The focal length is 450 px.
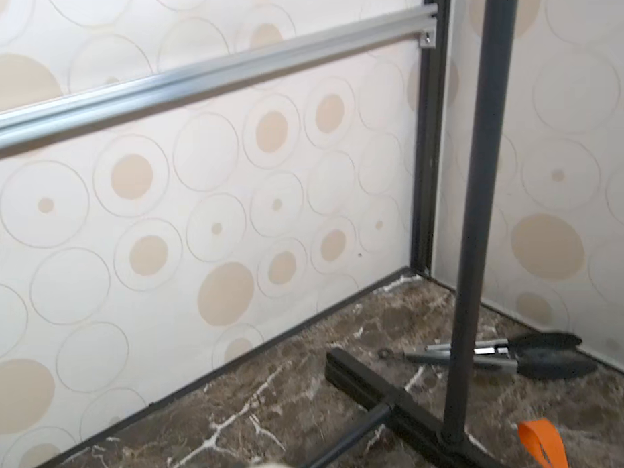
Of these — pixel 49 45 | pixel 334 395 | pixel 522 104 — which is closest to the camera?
pixel 49 45

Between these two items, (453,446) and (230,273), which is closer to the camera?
(453,446)

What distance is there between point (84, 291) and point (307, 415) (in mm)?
342

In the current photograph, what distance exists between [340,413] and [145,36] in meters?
0.52

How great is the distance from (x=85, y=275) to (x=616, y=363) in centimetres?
79.1

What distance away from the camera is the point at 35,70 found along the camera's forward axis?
17.13 inches

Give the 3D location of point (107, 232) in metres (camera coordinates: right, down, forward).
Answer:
(-0.270, -0.001, 0.549)

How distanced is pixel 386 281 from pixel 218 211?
1.353 feet

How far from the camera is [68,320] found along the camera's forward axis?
0.55 m

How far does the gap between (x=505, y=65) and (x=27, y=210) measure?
0.50m

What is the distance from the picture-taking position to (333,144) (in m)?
0.76

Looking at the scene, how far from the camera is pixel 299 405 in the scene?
64.5 cm

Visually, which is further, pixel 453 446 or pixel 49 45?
pixel 453 446

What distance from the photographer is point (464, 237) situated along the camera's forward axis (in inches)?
18.00

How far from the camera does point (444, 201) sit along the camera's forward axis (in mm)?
927

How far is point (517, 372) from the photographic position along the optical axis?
695 millimetres

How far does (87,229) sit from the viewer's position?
0.53 meters

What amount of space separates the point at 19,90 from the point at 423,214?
734 millimetres

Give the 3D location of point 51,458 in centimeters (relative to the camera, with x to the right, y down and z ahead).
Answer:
(-36.8, 29.9, 57.5)

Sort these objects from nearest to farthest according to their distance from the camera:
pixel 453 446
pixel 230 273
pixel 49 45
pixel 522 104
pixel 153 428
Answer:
1. pixel 49 45
2. pixel 453 446
3. pixel 153 428
4. pixel 230 273
5. pixel 522 104

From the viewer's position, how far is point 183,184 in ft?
1.98

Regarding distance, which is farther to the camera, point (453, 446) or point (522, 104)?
point (522, 104)

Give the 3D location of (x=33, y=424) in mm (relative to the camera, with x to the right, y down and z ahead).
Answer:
(-383, 247, 555)
